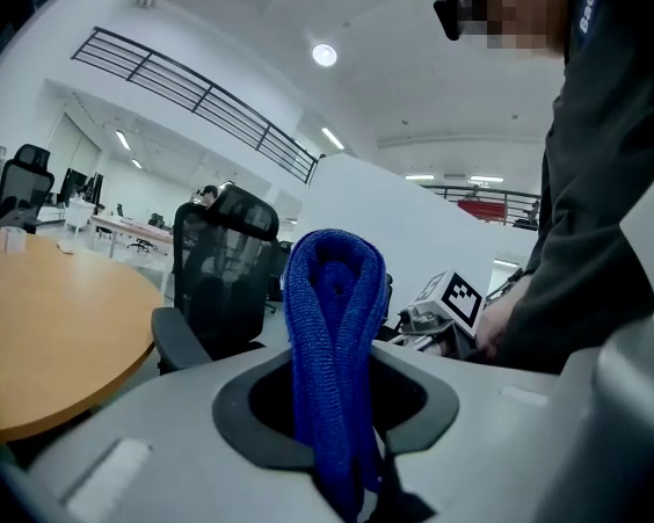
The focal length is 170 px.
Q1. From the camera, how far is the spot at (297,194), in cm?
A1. 420.2 centimetres.

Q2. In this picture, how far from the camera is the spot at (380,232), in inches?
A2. 108.8 inches.

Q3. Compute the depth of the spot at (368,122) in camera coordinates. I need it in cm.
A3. 505.2 centimetres.

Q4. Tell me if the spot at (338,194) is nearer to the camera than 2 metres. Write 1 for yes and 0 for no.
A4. 0

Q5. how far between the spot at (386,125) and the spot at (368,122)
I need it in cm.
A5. 66.5 centimetres.

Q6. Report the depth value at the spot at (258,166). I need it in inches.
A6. 131.8 inches.

